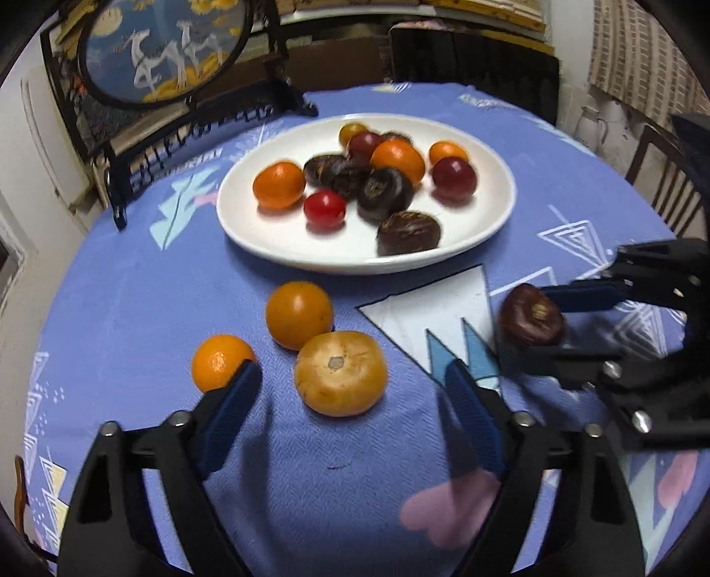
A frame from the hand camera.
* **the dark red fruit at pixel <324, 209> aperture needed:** 3.0cm
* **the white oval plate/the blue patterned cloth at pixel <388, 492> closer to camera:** The blue patterned cloth
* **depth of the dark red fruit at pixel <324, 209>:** 18.2cm
